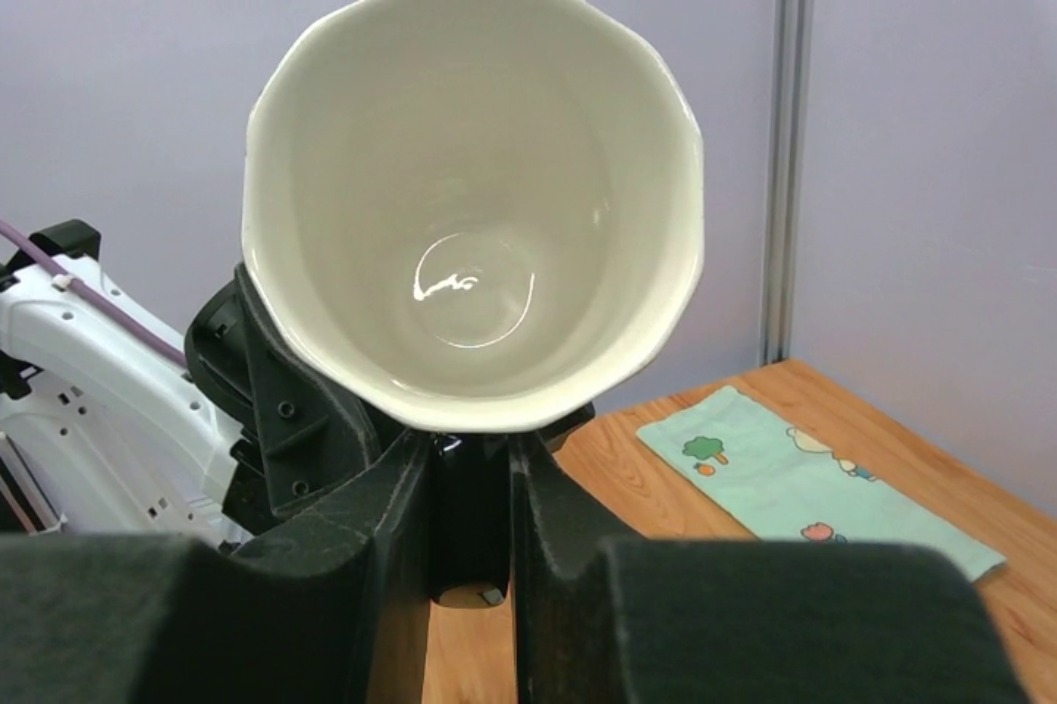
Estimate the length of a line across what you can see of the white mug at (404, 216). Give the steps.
Actual size ~ 7.8 cm
Endpoints: (244, 216), (702, 216)
Size in pixels = 702 - 244 = 458 px
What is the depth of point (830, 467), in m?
0.699
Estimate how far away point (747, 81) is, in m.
0.789
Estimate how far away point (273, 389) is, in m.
0.229
